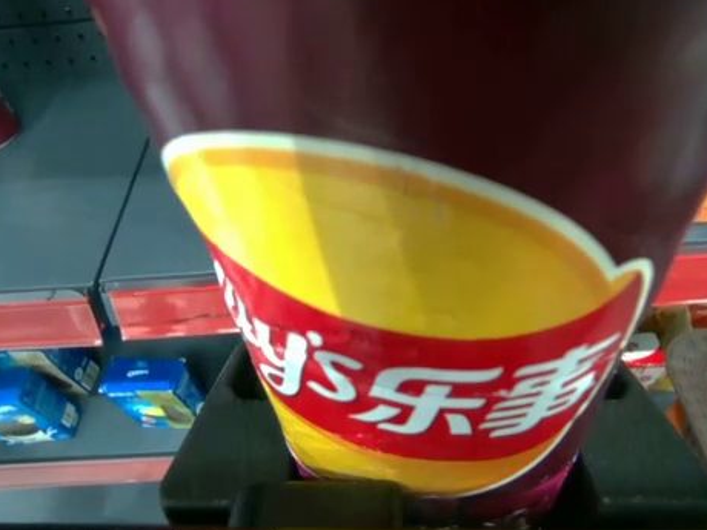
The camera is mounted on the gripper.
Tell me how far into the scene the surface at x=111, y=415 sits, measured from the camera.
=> Approximately 76.6 centimetres.
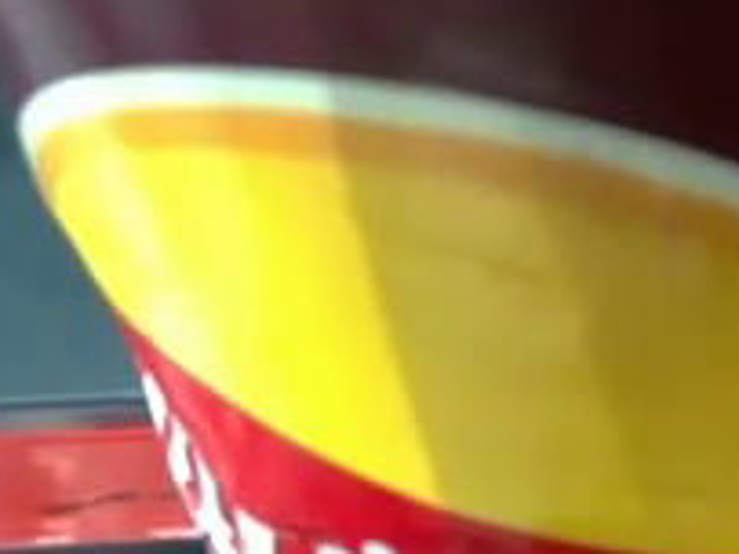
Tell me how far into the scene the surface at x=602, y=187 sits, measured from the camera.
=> Approximately 4.2 centimetres.
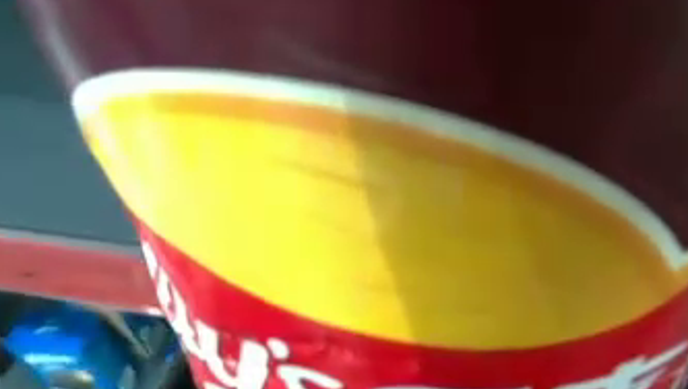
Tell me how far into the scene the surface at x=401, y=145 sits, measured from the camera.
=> Approximately 4.2 centimetres.
